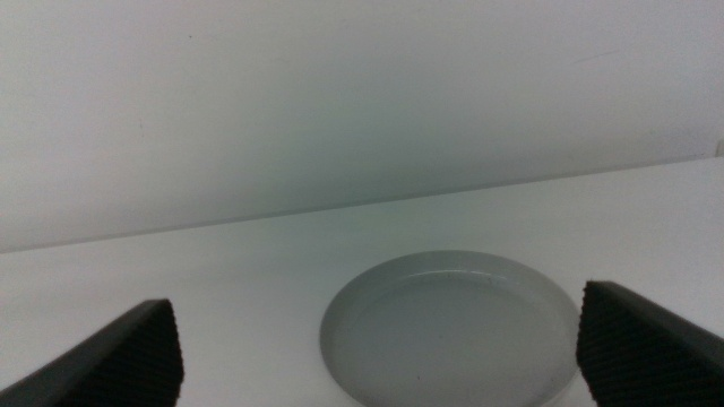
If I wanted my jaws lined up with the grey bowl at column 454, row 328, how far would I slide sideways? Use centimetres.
6.7 centimetres to the right.
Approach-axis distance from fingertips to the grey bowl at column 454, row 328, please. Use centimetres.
24.4 centimetres.
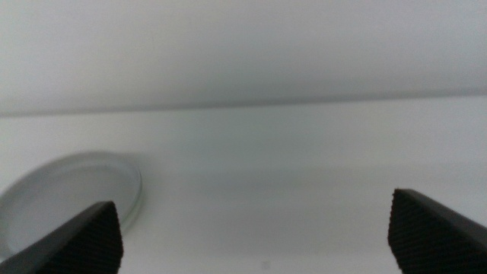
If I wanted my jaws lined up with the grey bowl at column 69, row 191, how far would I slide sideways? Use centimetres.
24.1 centimetres to the left.
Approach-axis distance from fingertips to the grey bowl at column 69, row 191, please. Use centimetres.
31.0 centimetres.
